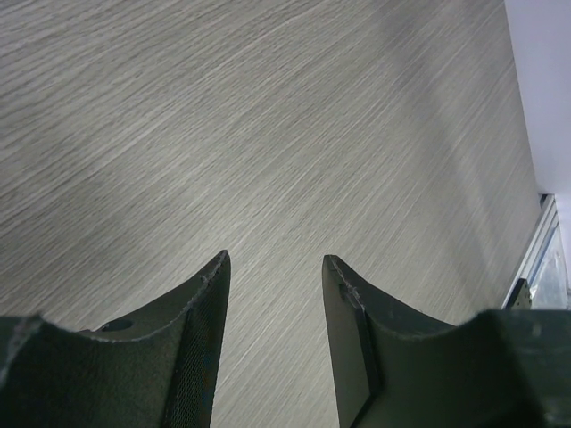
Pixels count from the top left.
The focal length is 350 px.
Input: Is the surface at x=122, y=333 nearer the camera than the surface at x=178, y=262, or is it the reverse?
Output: Pretty sure it's the surface at x=122, y=333.
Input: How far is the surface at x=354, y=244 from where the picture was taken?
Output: I'd say 318 mm.
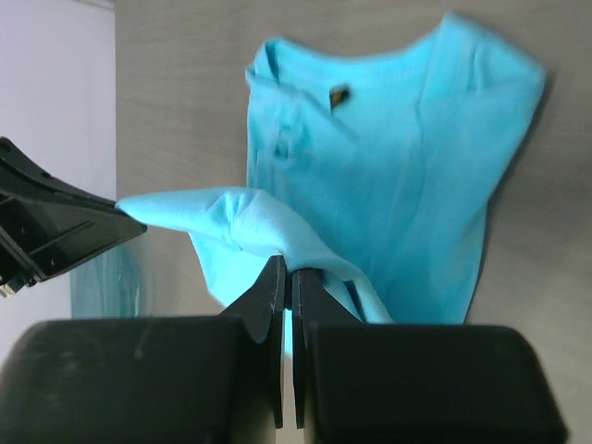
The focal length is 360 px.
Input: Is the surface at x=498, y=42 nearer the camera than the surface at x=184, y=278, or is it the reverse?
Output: Pretty sure it's the surface at x=498, y=42.
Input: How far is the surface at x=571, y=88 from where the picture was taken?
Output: I'd say 165 mm.
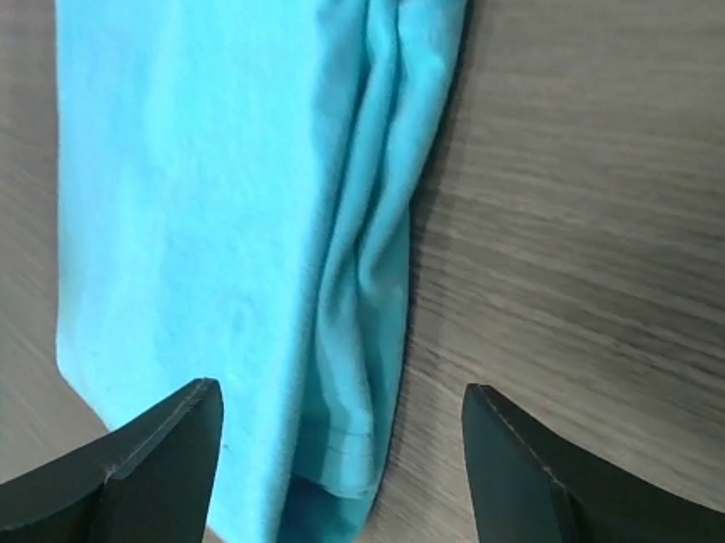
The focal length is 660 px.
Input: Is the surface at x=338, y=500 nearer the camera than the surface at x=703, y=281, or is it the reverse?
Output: Pretty sure it's the surface at x=703, y=281.
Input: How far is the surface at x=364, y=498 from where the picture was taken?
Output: I'd say 211 mm.
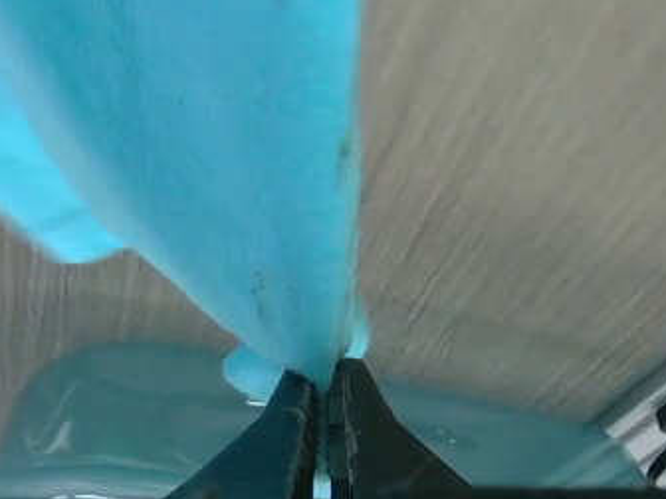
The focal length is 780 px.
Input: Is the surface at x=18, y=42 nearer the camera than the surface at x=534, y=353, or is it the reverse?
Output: Pretty sure it's the surface at x=18, y=42.
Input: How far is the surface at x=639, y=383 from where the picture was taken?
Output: I'd say 370 mm.
